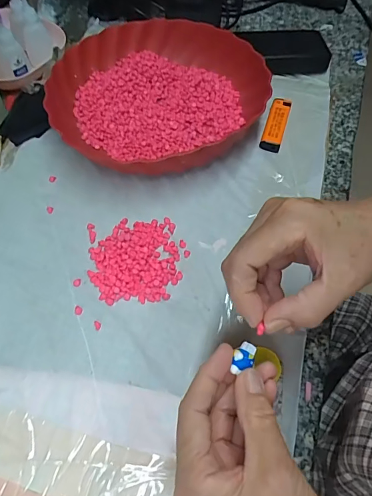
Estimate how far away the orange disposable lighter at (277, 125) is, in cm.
43.2
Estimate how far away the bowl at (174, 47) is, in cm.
43.4
